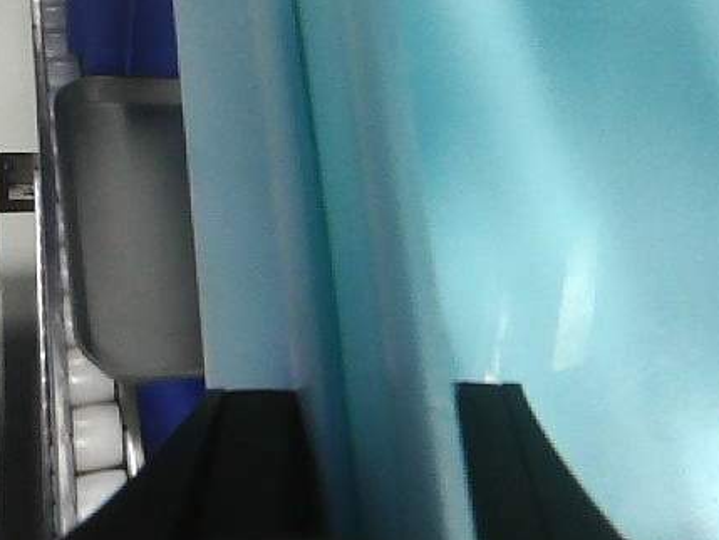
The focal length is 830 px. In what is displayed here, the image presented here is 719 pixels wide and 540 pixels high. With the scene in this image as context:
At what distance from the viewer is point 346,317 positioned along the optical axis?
11.1 centimetres

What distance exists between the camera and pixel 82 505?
0.433 meters

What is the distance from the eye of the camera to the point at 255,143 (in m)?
0.120

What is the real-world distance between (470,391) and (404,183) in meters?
0.027

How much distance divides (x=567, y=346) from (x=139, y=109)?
43.5 centimetres

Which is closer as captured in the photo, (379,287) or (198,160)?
(379,287)

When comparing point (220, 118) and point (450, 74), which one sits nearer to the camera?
point (220, 118)

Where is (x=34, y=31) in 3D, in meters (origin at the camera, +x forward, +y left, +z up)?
(0.578, 0.232, 0.170)

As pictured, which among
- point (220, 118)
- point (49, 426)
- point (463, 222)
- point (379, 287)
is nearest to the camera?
point (379, 287)

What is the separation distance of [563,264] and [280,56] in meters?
0.123

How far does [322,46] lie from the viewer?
0.105 m

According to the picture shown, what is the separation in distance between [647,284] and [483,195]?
0.056 metres

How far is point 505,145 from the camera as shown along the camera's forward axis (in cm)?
20.4

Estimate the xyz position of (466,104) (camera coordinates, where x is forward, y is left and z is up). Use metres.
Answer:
(0.197, -0.026, 0.040)

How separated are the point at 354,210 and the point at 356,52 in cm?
2.1

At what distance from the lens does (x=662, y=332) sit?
0.220 m

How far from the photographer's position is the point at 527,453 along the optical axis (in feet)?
0.309

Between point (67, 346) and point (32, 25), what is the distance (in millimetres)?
254

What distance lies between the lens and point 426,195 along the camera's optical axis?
0.613 feet

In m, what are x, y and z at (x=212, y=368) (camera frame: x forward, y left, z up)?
(0.166, 0.029, -0.019)

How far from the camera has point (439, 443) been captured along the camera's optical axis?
9.7 centimetres

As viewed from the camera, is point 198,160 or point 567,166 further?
point 567,166

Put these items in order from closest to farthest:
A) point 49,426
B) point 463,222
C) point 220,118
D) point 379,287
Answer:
point 379,287 < point 220,118 < point 463,222 < point 49,426
